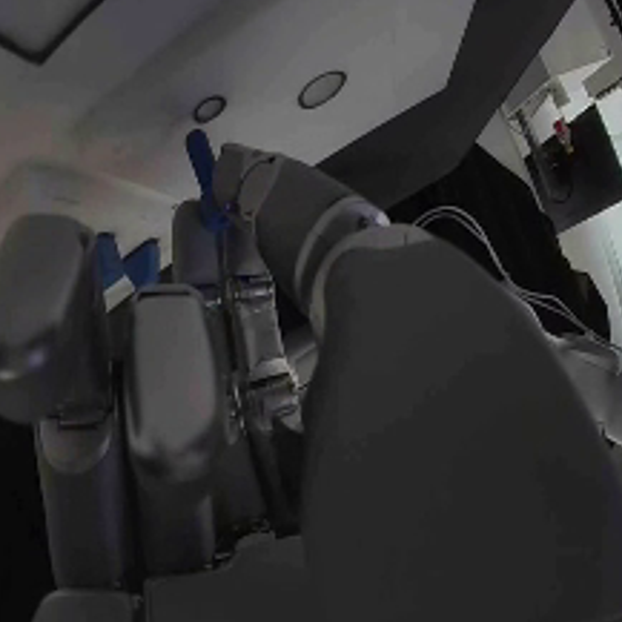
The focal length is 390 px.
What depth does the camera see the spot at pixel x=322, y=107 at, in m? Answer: 0.17
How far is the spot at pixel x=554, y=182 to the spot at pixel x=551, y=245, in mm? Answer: 281
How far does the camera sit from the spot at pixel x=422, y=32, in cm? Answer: 15
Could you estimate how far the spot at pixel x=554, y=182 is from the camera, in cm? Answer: 148
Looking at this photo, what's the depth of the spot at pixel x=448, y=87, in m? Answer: 0.24
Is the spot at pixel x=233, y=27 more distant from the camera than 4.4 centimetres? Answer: yes
